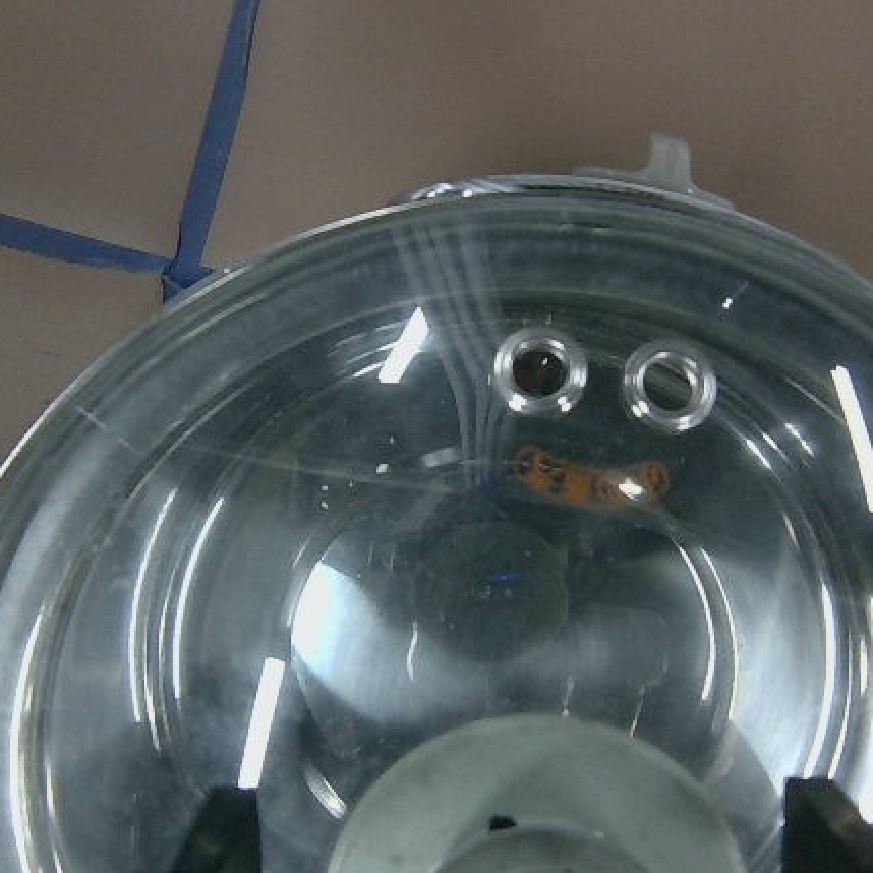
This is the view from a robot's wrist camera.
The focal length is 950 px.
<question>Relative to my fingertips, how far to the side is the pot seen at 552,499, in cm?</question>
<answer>right by 1.9 cm</answer>
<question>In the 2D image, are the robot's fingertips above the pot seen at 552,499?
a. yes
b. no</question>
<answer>b.</answer>
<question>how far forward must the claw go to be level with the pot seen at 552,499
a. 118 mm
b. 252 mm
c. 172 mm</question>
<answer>a.</answer>
